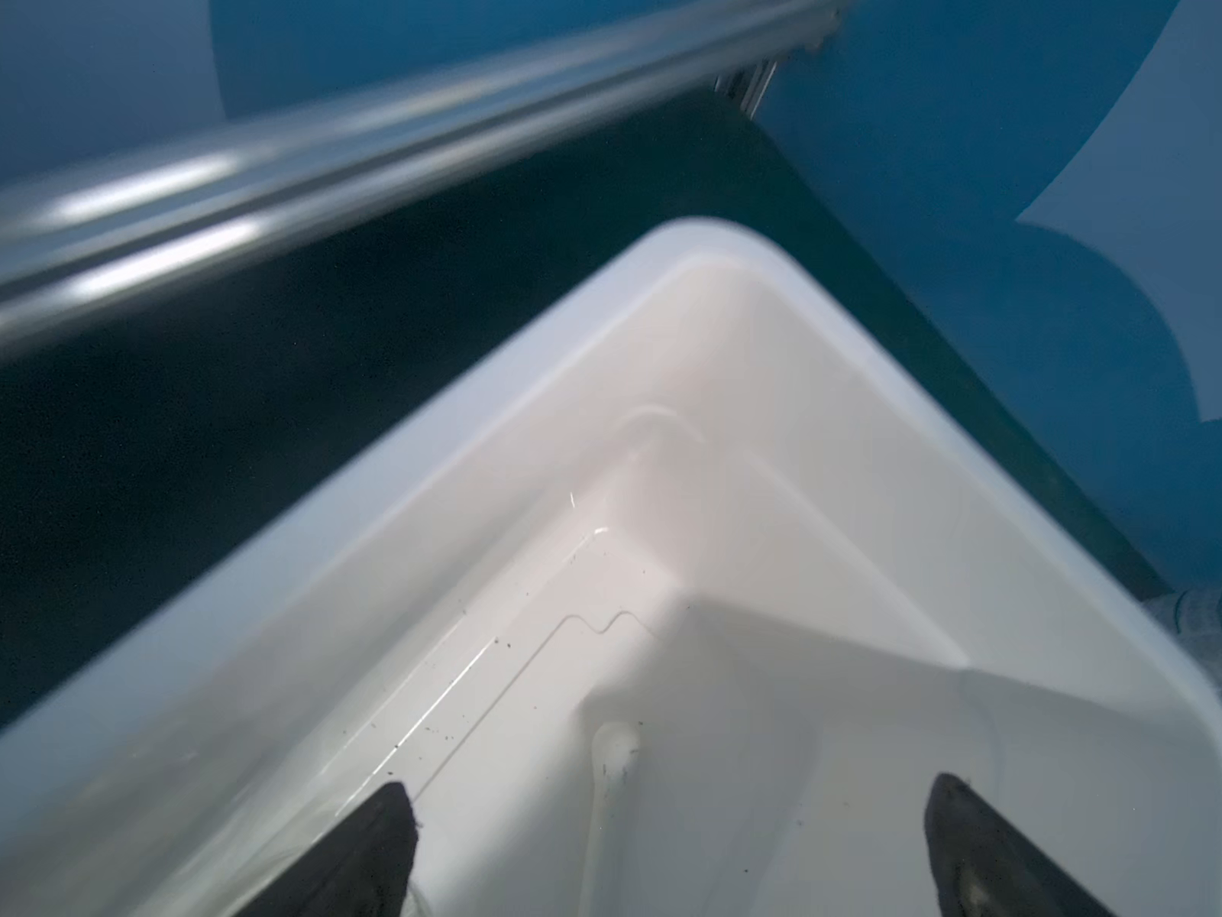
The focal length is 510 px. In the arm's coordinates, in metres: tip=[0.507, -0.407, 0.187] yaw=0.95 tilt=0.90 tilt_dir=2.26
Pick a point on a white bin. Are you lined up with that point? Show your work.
White bin: at (684, 529)
Spot straight below the gripper: (551, 741)
Error right in the image ≈ 0.053 m
Error up in the image ≈ 0.088 m
Image right, in the arm's axes = (cos(yaw), sin(yaw)) = (cos(0.95), sin(0.95)) = (0.582, 0.813)
Image up, in the arm's axes = (-sin(yaw), cos(yaw)) = (-0.813, 0.582)
Move = error right * image right + error up * image up = 0.053 * (0.582, 0.813) + 0.088 * (-0.813, 0.582) = (-0.041, 0.094) m
Target = tip + move = (0.507, -0.407) + (-0.041, 0.094) = (0.466, -0.313) m
Length of the move = sqrt((-0.041)^2 + 0.094^2) = 0.103 m
Lined up (within 0.02 m)? 0.103 >= 0.02, so no
